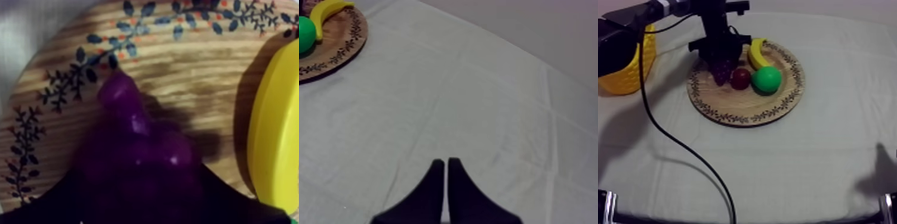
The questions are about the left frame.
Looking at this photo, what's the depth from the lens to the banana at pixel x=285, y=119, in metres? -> 0.113 m
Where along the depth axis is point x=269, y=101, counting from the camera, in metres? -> 0.121 m
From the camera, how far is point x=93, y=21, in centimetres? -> 11.0 cm
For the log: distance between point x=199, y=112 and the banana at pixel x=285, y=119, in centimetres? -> 5.3 cm
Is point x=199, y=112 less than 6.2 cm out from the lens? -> no
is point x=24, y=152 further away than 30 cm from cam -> no
